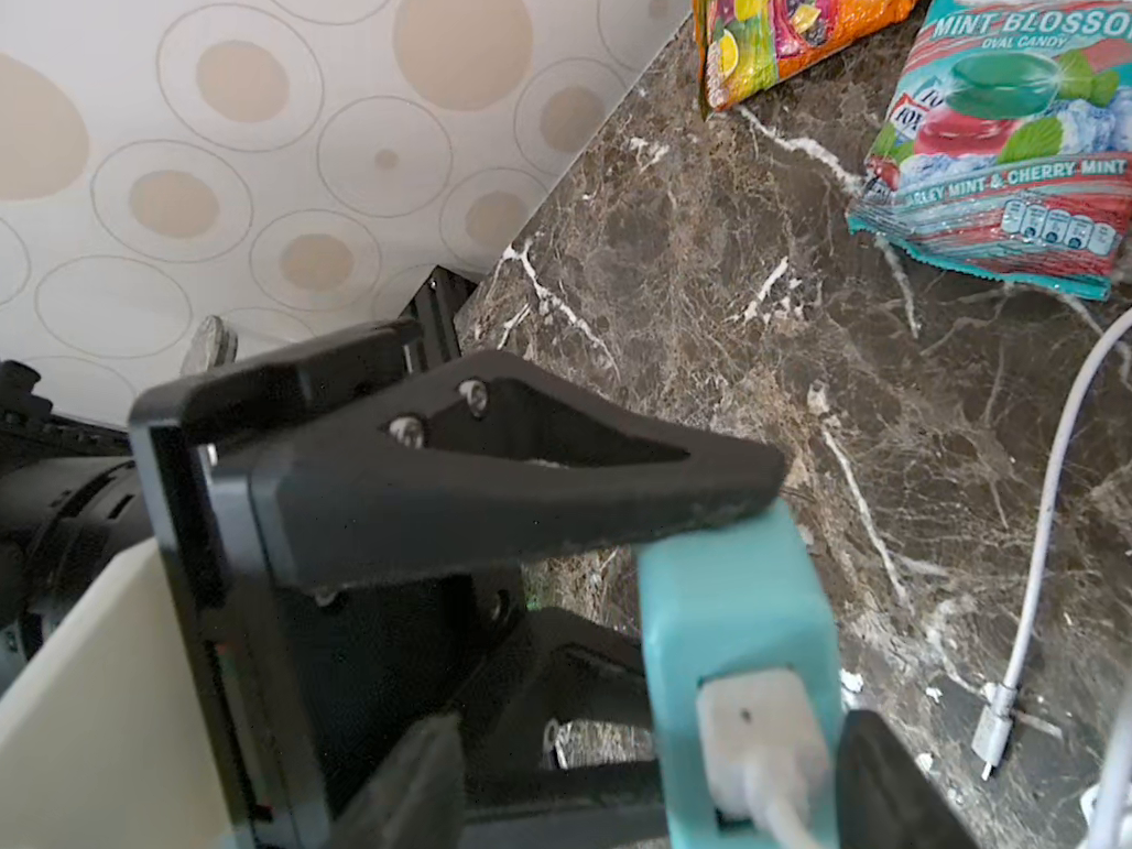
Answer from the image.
**Reading the image from its top edge downward, does the teal charger come before the plug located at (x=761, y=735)?**
yes

**If you covered the half of the photo that doesn't show the plug, which half would stay visible, right or left?**
right

**Suppose the image is mirrored so that its top and bottom trade places. Is the plug then on the right or left side?**
right

